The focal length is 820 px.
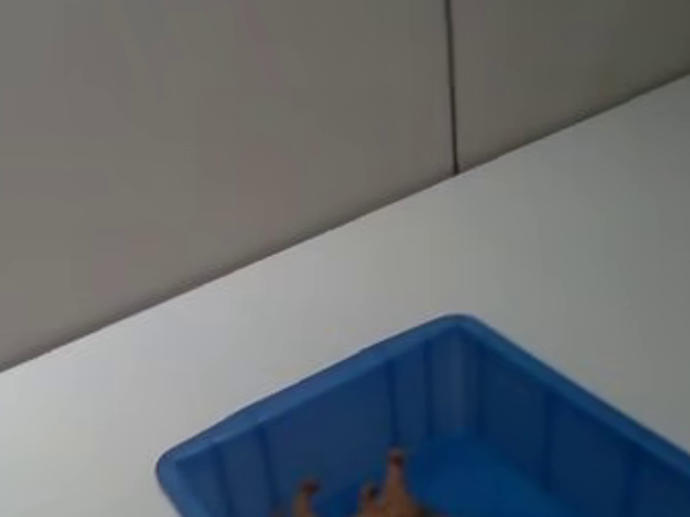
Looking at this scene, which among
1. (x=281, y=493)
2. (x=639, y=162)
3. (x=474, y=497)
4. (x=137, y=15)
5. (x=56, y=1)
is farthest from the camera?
(x=639, y=162)

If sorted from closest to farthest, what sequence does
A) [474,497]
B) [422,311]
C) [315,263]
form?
1. [474,497]
2. [422,311]
3. [315,263]

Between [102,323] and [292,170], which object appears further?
[292,170]

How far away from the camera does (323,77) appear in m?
0.609

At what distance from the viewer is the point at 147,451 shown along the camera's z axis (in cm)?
45.3

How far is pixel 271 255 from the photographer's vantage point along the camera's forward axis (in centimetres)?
63.9

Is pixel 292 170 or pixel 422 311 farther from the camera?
pixel 292 170

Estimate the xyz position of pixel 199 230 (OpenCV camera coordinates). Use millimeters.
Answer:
(-107, -20, 592)

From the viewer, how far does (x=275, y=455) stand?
0.366 meters

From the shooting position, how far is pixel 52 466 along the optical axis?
0.447 metres

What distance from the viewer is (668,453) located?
1.072ft

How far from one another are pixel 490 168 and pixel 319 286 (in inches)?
8.61

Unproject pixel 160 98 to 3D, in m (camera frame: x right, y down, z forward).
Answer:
(-0.123, -0.106, 0.537)

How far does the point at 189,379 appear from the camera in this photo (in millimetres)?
508

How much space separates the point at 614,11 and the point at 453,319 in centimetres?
47.1

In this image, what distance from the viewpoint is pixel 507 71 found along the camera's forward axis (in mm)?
718

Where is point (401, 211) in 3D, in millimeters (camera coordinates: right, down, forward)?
(44, -37, 674)

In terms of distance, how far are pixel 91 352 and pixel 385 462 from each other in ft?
0.783

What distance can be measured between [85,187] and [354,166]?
0.221 metres

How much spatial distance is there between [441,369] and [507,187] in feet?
1.033

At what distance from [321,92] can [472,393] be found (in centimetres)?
28.5

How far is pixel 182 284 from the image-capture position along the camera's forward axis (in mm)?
600

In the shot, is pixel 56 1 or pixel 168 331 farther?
pixel 168 331
